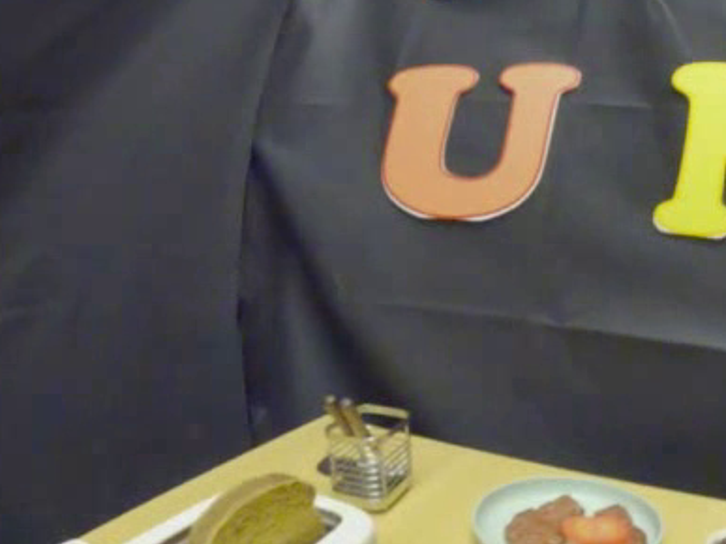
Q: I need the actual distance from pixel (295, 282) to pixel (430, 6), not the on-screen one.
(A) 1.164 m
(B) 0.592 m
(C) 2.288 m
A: (B) 0.592 m
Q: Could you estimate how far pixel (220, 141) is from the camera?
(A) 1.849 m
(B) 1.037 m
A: (B) 1.037 m
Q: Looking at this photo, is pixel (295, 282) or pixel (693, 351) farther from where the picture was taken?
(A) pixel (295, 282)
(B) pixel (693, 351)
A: (A) pixel (295, 282)
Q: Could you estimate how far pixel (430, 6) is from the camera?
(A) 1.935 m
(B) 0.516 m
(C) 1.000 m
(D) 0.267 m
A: (C) 1.000 m
